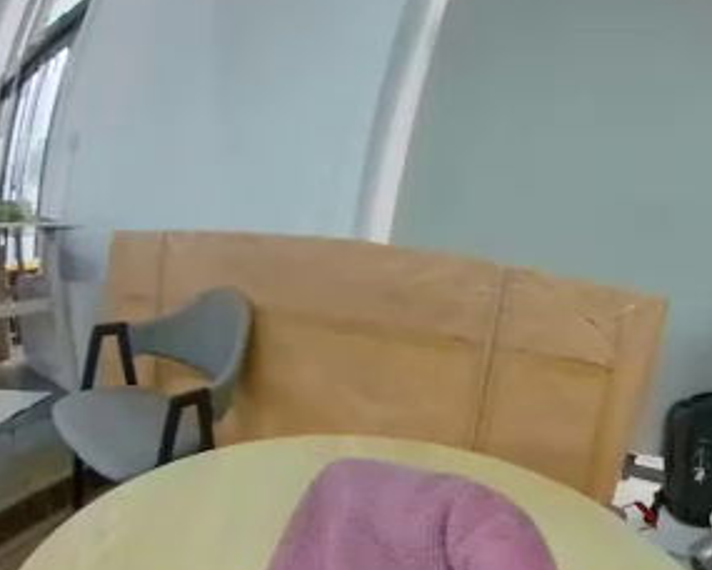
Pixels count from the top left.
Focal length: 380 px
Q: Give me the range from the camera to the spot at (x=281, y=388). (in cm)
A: 122.1
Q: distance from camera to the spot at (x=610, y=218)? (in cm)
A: 95.4
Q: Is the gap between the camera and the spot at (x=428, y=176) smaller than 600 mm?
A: no
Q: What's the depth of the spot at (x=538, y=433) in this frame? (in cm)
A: 82.0
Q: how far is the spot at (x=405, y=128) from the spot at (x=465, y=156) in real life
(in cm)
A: 21.7
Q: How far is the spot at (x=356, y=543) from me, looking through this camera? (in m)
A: 0.115
